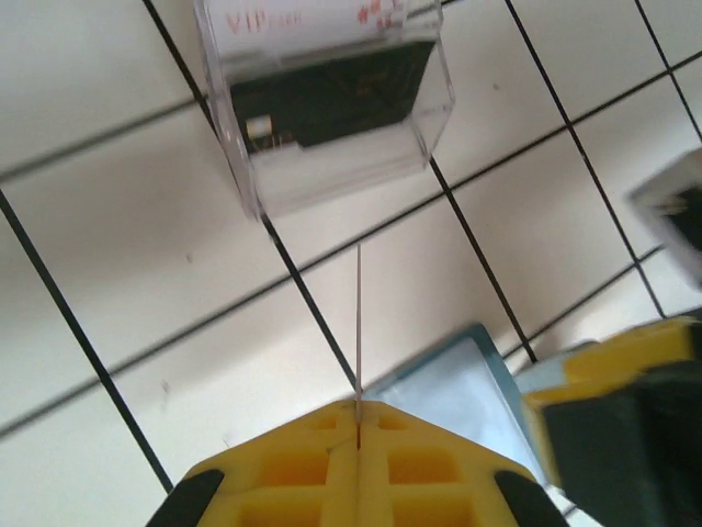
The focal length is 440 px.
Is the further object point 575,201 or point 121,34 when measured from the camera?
point 575,201

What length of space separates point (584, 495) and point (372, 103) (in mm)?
186

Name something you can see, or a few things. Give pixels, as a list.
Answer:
- clear plastic box (329,100)

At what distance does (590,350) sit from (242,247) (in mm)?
178

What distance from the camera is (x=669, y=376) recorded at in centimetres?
13.3

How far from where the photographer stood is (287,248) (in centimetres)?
22.3

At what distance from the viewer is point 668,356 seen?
177 millimetres

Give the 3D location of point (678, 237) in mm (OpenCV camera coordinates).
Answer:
(100, -9, 130)

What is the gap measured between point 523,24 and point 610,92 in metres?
0.075

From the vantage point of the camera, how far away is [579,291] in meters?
0.267

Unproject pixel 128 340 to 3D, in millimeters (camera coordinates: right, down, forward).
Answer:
(-102, 35, 200)

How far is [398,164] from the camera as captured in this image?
0.239 metres

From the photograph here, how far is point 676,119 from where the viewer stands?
0.981 ft

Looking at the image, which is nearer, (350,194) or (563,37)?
(350,194)

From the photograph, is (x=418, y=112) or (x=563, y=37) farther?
(x=563, y=37)

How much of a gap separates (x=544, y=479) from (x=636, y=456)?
130mm

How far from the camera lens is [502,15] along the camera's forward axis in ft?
0.880

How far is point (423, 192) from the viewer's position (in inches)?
9.63
